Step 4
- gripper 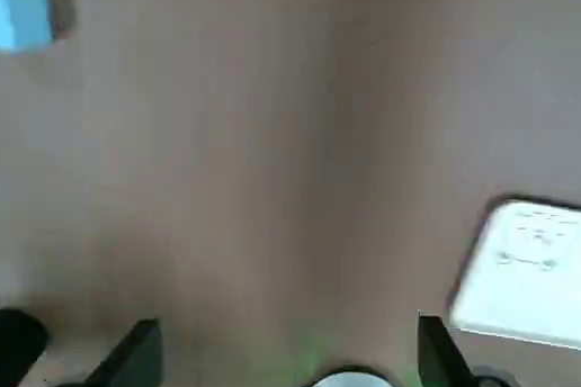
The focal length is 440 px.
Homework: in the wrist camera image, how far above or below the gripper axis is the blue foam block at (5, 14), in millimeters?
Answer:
Up by 168mm
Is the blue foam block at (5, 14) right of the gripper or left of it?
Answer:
Left
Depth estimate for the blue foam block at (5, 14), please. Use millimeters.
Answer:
~405mm
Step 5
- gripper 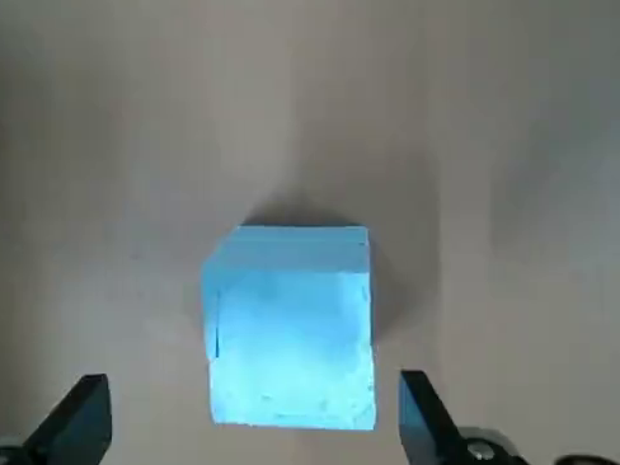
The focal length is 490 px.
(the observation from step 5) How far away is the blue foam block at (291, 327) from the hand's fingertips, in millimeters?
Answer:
~18mm
